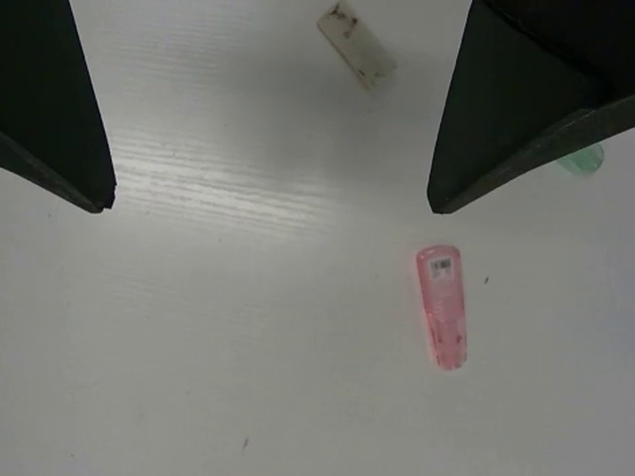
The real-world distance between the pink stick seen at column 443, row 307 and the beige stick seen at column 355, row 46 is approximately 17.4 centimeters.
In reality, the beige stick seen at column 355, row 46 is 2.5 centimeters wide.
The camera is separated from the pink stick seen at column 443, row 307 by 34.9 centimeters.
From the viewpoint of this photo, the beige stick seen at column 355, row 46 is 32.0 centimeters away.
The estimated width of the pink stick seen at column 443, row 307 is 2.7 centimeters.
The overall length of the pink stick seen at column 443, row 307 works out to 8.7 centimeters.
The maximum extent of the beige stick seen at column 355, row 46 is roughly 5.6 centimeters.
